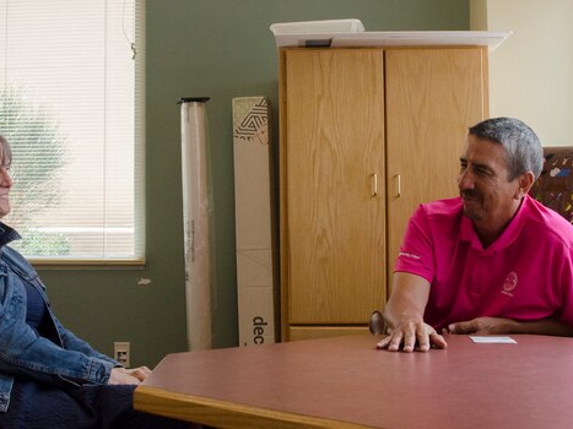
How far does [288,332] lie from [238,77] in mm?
1391

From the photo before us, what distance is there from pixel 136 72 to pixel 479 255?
240 centimetres

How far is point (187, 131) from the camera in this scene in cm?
341

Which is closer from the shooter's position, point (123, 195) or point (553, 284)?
point (553, 284)

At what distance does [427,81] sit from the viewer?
312 cm

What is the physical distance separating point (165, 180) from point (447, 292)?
209 cm

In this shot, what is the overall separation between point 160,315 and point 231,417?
288 centimetres

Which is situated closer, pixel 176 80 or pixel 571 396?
pixel 571 396

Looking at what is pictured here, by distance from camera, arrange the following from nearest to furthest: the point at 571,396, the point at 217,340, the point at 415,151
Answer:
1. the point at 571,396
2. the point at 415,151
3. the point at 217,340

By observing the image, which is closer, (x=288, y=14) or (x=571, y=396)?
(x=571, y=396)

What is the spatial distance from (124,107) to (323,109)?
1.23 metres

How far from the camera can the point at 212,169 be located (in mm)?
3714

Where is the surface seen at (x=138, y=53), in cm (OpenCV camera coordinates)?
(-79, -86, 376)

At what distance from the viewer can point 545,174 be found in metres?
2.27

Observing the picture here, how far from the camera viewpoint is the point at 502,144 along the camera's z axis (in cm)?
203

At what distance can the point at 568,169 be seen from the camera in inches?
87.9

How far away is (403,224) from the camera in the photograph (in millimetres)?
3113

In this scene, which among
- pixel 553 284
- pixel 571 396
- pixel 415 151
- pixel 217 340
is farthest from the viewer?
pixel 217 340

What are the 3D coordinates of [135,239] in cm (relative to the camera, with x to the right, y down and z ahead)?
(-80, 13, 374)

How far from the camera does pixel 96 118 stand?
12.4 feet

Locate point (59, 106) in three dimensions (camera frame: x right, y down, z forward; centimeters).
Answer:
(-122, -58, 378)

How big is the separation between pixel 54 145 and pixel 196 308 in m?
1.22

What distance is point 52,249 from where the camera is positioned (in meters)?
3.76
